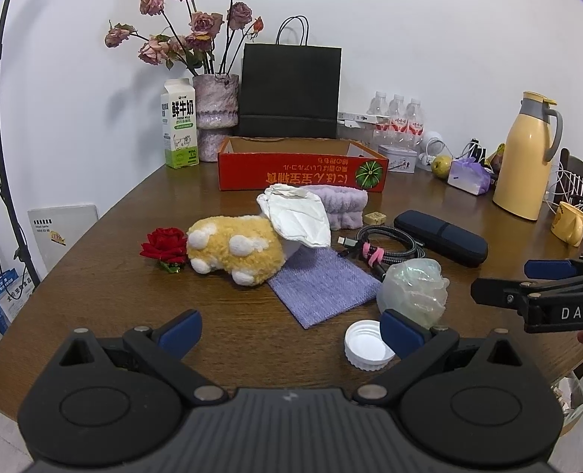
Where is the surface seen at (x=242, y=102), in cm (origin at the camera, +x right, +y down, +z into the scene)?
(-12.5, -34.1, 64.8)

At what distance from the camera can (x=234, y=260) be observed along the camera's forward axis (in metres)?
0.238

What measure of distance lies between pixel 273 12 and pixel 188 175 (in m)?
0.542

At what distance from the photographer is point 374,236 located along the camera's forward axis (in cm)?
36.7

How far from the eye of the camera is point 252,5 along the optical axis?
60.0 centimetres

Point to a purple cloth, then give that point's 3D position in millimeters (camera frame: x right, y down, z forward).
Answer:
[323,286], at (30, 47, 263)

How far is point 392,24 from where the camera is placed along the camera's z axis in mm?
642

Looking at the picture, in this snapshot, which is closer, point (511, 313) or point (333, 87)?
point (511, 313)

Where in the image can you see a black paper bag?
(291, 91)

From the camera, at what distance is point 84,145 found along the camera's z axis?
73.0 cm

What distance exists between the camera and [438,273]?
0.203 metres

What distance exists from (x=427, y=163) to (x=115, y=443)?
95.2 cm

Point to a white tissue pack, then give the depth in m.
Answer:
[298, 215], 0.274 m

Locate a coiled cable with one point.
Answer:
(386, 248)

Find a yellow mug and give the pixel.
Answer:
(570, 222)

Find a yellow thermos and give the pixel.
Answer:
[525,158]

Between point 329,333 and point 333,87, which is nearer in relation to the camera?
point 329,333

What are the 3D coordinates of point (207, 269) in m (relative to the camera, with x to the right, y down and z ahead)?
(-0.081, 0.032, 0.260)

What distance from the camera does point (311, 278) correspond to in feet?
0.899

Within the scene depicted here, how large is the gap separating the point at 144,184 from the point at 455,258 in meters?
0.595

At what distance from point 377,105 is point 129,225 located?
74.0 cm

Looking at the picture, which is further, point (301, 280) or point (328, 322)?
point (301, 280)

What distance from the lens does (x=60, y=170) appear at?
2.468 feet
